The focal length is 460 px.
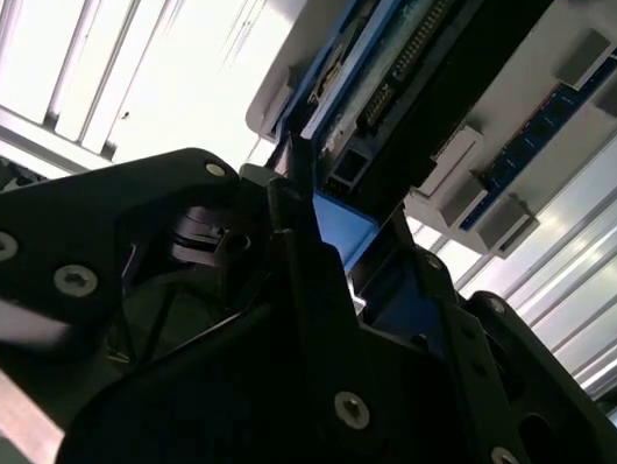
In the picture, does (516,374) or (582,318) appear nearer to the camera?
(516,374)

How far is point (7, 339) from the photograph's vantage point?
0.204ft

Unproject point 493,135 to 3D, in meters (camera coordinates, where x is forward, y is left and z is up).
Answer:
(0.295, -0.119, 0.062)

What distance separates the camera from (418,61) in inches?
4.51

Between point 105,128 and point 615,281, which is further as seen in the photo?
point 615,281

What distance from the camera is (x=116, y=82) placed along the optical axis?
0.29 m

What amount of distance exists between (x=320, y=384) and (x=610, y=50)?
0.887ft

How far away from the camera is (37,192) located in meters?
0.08

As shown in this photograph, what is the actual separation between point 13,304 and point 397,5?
0.12 meters

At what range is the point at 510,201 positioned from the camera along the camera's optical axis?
0.32m

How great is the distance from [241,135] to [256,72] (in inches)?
1.70

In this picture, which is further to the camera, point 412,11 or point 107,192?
point 412,11

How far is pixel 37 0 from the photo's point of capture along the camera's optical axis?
0.850ft

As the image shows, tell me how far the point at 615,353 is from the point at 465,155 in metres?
0.27

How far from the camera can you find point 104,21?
0.27m

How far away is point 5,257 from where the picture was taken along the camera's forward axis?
6.4 centimetres

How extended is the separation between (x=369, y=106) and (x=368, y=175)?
19 millimetres

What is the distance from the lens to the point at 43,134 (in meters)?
0.30

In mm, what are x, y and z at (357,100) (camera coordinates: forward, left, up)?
(130, -14, 37)

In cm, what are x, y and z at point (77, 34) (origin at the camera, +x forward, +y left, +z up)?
(27.0, 13.9, 11.9)

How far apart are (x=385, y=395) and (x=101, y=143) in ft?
0.95

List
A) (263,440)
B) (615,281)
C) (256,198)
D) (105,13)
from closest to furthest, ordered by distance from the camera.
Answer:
(263,440) → (256,198) → (105,13) → (615,281)

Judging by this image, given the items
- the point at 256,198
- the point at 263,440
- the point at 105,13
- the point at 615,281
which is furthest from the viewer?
the point at 615,281
